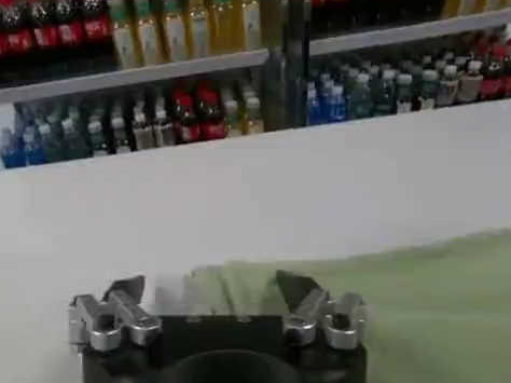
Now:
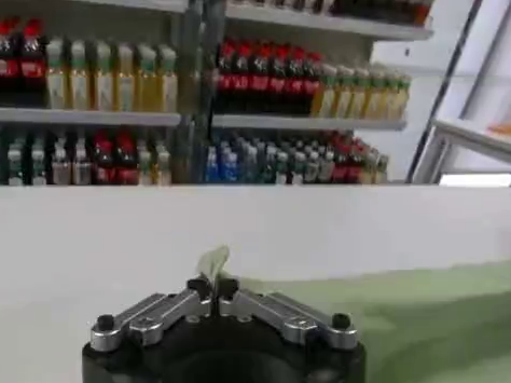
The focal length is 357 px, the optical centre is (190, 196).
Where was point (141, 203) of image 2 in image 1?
[232, 162]
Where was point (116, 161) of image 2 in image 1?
[200, 117]
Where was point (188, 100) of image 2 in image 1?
[275, 29]
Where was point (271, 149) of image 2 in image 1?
[387, 72]
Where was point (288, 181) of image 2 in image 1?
[414, 109]
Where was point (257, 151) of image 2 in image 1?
[369, 78]
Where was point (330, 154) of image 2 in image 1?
[475, 65]
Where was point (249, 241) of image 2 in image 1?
[408, 202]
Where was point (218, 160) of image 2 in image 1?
[319, 96]
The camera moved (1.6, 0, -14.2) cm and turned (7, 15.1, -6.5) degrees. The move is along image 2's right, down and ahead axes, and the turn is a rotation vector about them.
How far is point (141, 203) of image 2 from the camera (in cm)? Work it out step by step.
Match in image 1: (232, 162)
Lens distortion: small
With the camera's turn undone = (232, 162) rotated by (-7, -15.1, 6.5) degrees = (139, 205)
Parallax in x = 139 − 141 = -2 px, too small to triangulate
Depth ≈ 50.9 cm
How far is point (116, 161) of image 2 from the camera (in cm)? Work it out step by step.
Match in image 1: (200, 117)
Lens distortion: small
With the camera's turn undone = (200, 117) rotated by (-7, -15.1, 6.5) degrees = (112, 157)
Parallax in x = 112 − 116 = -4 px, too small to triangulate
Depth ≈ 126.7 cm
